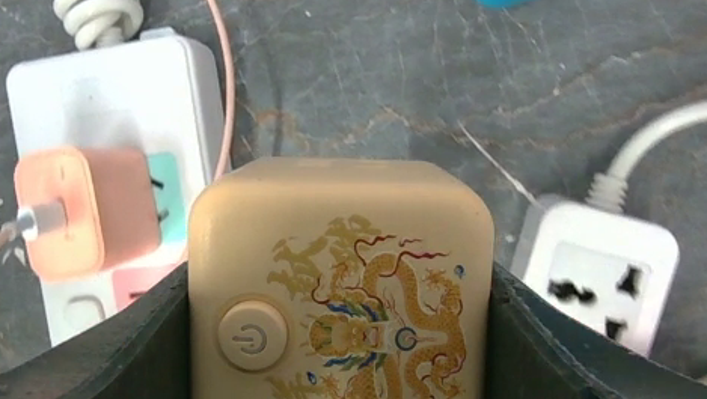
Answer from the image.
range to the cube at (x=342, y=310) (cm)	12
estimated depth of the surface at (x=508, y=106) (cm)	26
the surface at (x=172, y=107) depth value (cm)	24
line length the surface at (x=614, y=166) to the cube at (x=342, y=310) (cm)	16
the surface at (x=614, y=166) z-depth (cm)	24
the surface at (x=172, y=107) to the surface at (x=541, y=157) dist (cm)	14
